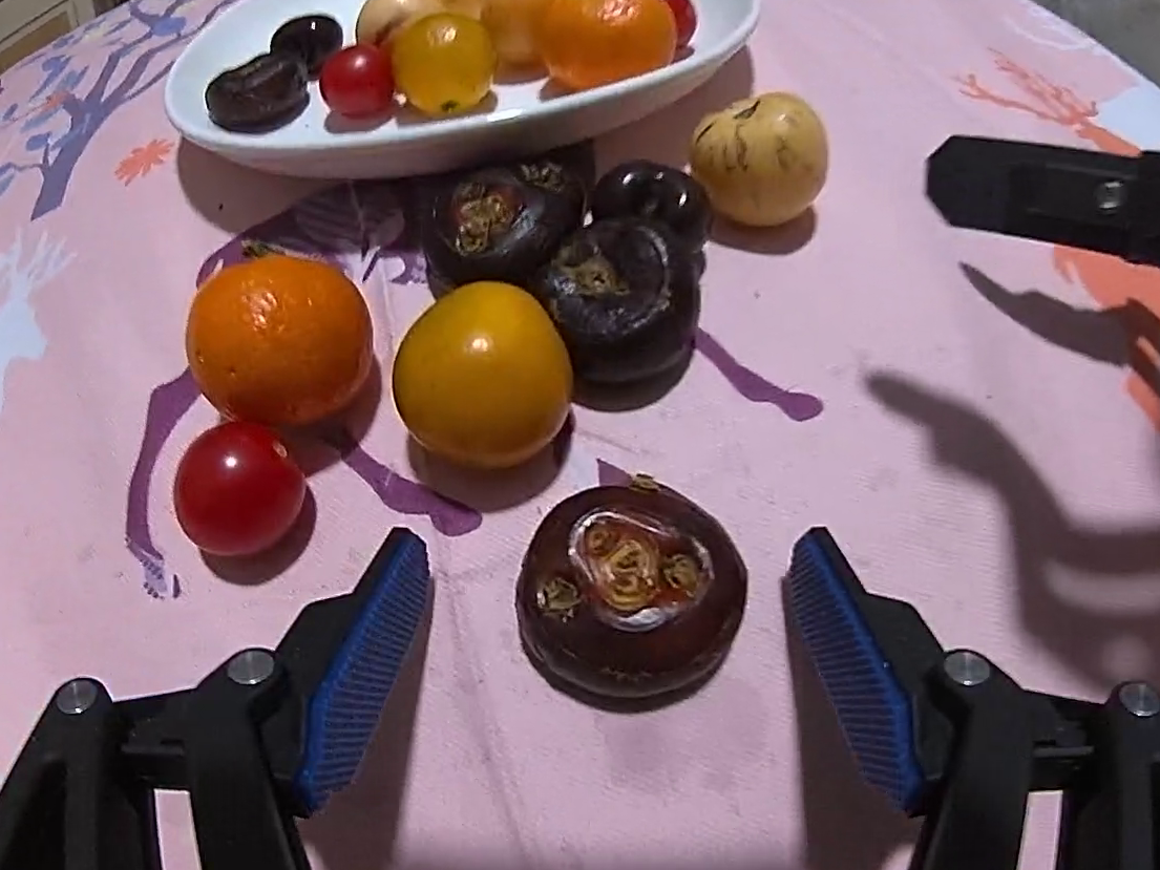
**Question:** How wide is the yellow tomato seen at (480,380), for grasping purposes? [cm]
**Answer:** 3.6 cm

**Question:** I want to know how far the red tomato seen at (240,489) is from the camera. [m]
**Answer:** 0.115 m

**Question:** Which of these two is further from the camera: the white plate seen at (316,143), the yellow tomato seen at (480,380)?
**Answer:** the white plate

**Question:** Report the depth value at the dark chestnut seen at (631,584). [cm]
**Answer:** 10.5 cm

